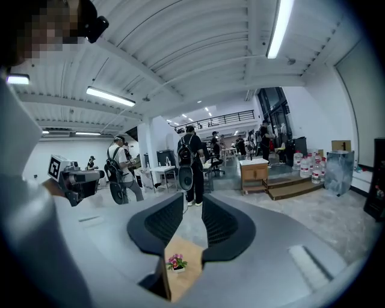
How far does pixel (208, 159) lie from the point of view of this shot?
approximately 2950 mm

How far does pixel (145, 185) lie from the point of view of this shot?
approximately 2992 mm

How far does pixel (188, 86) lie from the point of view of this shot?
approximately 2149 mm

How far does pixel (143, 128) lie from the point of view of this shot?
approximately 3670 mm

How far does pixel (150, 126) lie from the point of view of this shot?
approximately 3285 mm

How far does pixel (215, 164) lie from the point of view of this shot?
approximately 2829 mm

